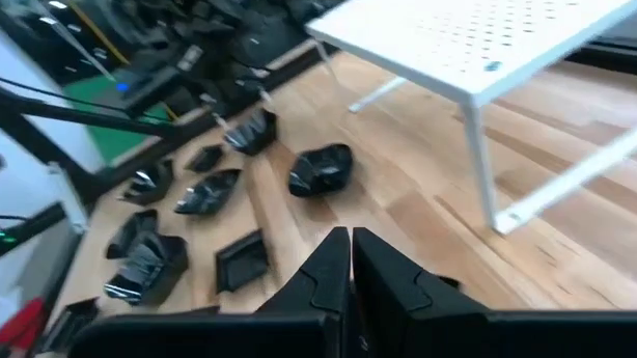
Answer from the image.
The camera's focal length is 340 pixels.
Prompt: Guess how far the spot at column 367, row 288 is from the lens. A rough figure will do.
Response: 3 inches from the camera.

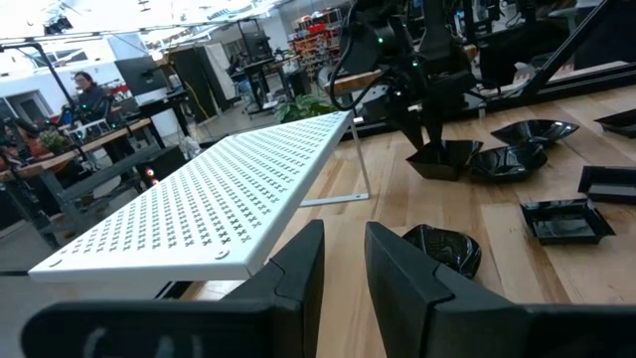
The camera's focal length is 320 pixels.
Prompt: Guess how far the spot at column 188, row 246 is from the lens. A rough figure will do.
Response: 10 inches from the camera.

